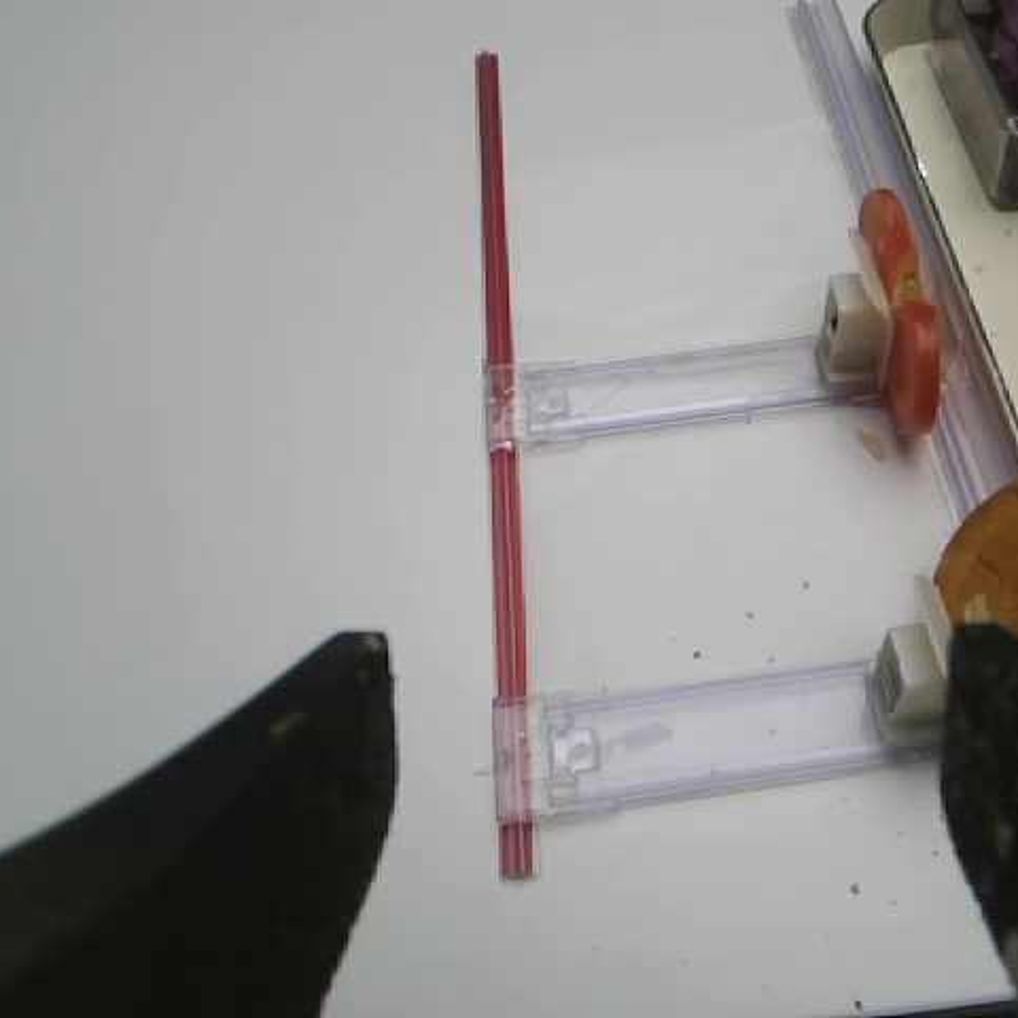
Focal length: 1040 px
(1) What would the tomato slice at pixel (917, 350) measure tip to tip, in millimetres? Digits only.
Solution: 46
(2) Need depth of the tomato slice at pixel (917, 350) from the camera. (Unit: millimetres) Digits only.
Solution: 345
